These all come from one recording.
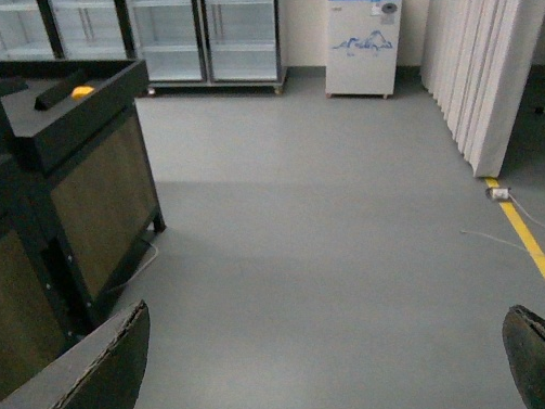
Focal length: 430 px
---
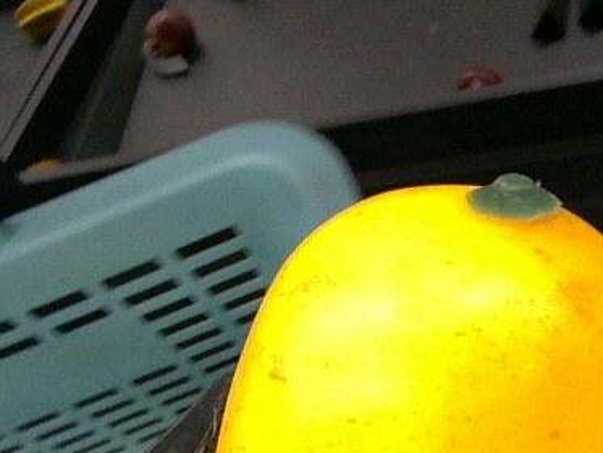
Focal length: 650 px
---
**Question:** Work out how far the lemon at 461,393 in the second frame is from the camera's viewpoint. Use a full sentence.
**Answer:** The camera is separated from the lemon at 461,393 in the second frame by 0.059 meters.

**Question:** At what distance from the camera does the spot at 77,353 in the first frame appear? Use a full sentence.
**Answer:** Measured from the camera, the spot at 77,353 in the first frame is 0.079 meters away.

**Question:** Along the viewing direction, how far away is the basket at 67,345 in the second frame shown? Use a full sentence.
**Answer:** The distance between the lens and the basket at 67,345 in the second frame shown is 0.279 meters.

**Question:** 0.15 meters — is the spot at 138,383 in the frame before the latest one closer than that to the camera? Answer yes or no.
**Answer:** yes

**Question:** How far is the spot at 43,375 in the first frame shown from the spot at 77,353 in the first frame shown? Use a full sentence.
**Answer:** The distance separating the spot at 43,375 in the first frame shown and the spot at 77,353 in the first frame shown is roughly 0.006 meters.

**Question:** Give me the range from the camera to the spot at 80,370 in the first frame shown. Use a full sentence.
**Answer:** The distance between the lens and the spot at 80,370 in the first frame shown is 0.074 meters.

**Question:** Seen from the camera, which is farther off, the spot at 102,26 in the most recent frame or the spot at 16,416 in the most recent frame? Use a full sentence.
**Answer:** Of the pair the spot at 102,26 in the most recent frame and the spot at 16,416 in the most recent frame, the one farther out is the spot at 102,26 in the most recent frame.

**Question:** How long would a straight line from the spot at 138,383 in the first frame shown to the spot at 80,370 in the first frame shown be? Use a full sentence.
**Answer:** From the spot at 138,383 in the first frame shown to the spot at 80,370 in the first frame shown it is 0.021 meters.

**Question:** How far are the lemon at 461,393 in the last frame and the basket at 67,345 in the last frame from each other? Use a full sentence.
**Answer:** The distance of the lemon at 461,393 in the last frame from the basket at 67,345 in the last frame is about 0.249 meters.

